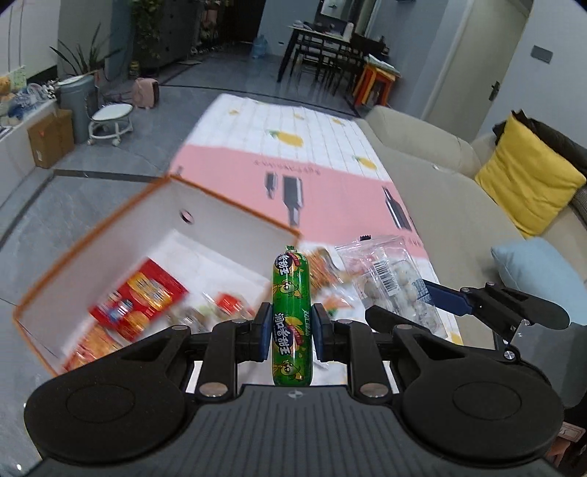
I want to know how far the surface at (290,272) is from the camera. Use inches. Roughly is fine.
6 inches
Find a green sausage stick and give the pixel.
(292,319)
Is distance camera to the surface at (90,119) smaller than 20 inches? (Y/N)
N
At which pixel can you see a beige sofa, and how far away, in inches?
(458,205), 30 inches
